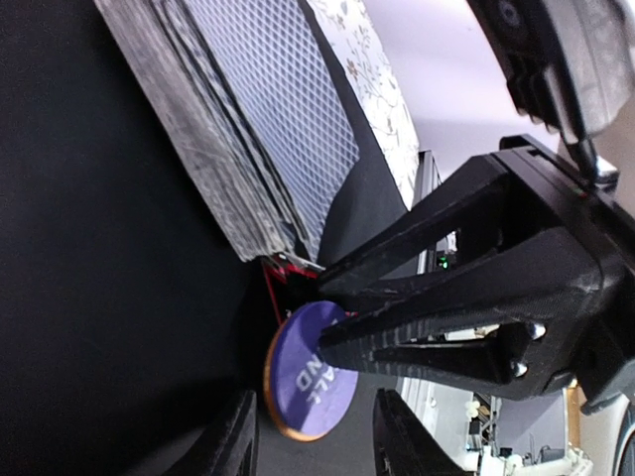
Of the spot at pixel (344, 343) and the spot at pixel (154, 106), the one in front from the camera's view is the spot at pixel (154, 106).
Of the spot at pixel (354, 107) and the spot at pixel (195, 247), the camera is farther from the spot at pixel (354, 107).
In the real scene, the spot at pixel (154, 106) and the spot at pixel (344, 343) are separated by 3.2 in, point to point.
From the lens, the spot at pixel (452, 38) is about 13.6 in away.
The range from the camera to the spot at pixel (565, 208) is 3.2 in.
